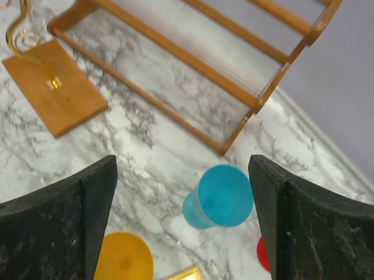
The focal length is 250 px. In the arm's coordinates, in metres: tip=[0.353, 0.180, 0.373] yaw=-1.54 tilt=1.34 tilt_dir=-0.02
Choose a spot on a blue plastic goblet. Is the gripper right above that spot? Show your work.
Blue plastic goblet: at (224, 197)
Going straight down, the gripper lands at: (154, 222)
Error right in the image ≈ 0.105 m
Error up in the image ≈ 0.029 m
Image right, in the arm's axes = (cos(yaw), sin(yaw)) = (cos(-1.54), sin(-1.54)) = (0.031, -1.000)
Image up, in the arm's axes = (-sin(yaw), cos(yaw)) = (1.000, 0.031)
Move = error right × image right + error up × image up = 0.105 × (0.031, -1.000) + 0.029 × (1.000, 0.031) = (0.032, -0.104) m
New position = tip + move = (0.353, 0.180) + (0.032, -0.104) = (0.385, 0.076) m
Distance to move = √(0.032² + (-0.104)²) = 0.109 m
Lined up (within 0.02 m)? 0.109 ≥ 0.02, so no
